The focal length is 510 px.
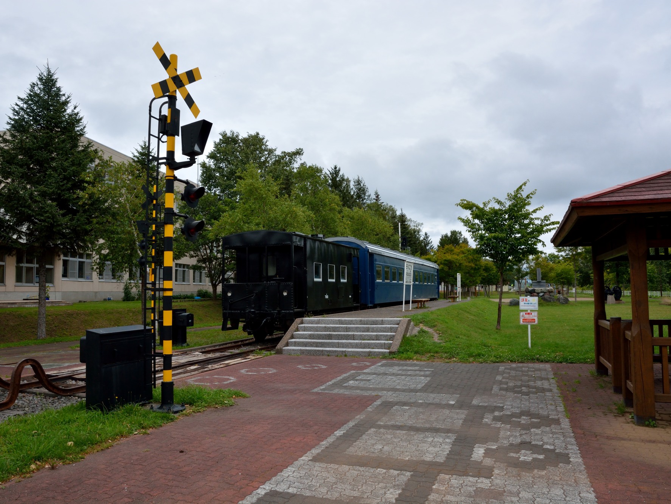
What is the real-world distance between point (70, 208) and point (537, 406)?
18485mm

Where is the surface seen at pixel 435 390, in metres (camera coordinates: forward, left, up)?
(8.24, -1.60, -2.23)

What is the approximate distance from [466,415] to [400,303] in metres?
22.4

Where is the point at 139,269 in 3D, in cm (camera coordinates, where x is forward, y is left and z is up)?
(1809, 702, -62)

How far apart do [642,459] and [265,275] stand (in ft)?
39.0

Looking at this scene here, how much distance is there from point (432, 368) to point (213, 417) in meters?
5.44

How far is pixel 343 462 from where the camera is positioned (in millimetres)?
4847

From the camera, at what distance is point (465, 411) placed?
682cm

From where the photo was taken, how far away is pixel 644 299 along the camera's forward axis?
6262 millimetres

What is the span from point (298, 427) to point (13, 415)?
151 inches

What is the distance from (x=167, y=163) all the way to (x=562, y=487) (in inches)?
228

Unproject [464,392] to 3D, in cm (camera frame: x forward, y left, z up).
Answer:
(810, -204, -222)

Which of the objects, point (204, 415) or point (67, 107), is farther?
point (67, 107)

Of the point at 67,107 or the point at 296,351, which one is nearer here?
the point at 296,351

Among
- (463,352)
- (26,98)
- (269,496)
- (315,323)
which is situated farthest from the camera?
(26,98)

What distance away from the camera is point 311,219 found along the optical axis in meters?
29.1

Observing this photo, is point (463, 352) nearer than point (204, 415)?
No

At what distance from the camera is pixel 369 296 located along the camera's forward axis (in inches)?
867

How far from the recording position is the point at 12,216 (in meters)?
18.6

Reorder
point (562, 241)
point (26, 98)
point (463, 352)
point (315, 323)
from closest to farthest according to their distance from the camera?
point (562, 241), point (463, 352), point (315, 323), point (26, 98)

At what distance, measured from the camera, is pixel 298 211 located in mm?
25198

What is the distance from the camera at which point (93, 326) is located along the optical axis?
82.6 ft

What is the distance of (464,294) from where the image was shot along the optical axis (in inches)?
2743
